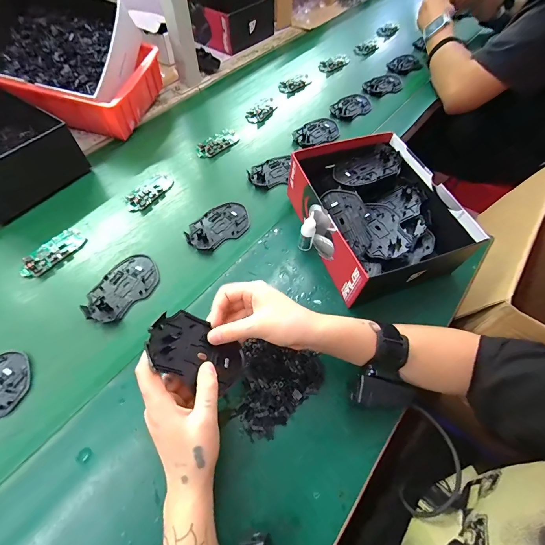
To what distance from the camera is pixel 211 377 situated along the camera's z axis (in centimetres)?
30.0

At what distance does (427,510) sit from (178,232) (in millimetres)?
493

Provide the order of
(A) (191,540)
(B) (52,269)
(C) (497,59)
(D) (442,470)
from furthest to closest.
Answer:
(C) (497,59)
(B) (52,269)
(D) (442,470)
(A) (191,540)

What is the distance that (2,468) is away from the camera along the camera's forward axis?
32.1cm

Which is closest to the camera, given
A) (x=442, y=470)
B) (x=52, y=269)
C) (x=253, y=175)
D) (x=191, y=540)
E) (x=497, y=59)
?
(x=191, y=540)

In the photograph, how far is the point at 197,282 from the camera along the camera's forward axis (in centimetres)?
45.1

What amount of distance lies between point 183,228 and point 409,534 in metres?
0.493

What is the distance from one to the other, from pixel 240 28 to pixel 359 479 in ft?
3.392

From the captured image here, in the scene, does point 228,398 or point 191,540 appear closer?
point 191,540

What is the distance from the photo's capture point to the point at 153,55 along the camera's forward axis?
2.017ft

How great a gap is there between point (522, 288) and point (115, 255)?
0.922m

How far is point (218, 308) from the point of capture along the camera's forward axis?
33.7 cm

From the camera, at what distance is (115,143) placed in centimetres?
62.1

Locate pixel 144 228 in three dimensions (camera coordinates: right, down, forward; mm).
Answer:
(-214, -73, 498)

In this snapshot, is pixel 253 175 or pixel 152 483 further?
pixel 253 175

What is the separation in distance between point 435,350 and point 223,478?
11.19 inches

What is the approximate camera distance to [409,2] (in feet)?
4.219

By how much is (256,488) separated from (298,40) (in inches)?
41.80

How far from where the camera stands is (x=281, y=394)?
358 millimetres

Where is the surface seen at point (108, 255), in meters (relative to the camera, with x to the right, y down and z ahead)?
(-0.258, -0.026, 0.470)

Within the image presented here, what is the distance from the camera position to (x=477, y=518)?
0.259m

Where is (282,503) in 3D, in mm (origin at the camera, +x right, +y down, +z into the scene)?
(10, 242, 313)
